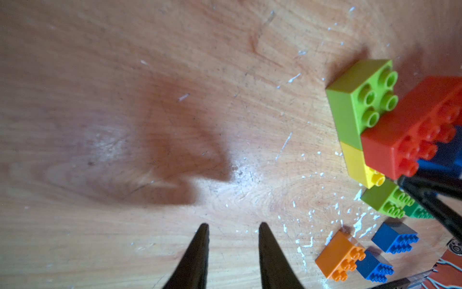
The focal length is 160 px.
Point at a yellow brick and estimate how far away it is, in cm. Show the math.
Position in the image: (366, 176)
Edge pixels: (342, 148), (375, 185)
Size in the image = sqrt((375 - 342)**2 + (185 - 148)**2) = 50 px
Physical size ~ 4.2 cm
Distance from the camera = focal length * physical size / size in the image = 160 * 4.2 / 50 = 13.4 cm
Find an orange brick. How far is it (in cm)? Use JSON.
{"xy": [344, 251], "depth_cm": 18.0}
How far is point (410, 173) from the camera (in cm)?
11.0
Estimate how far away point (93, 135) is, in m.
0.075
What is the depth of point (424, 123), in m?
0.102
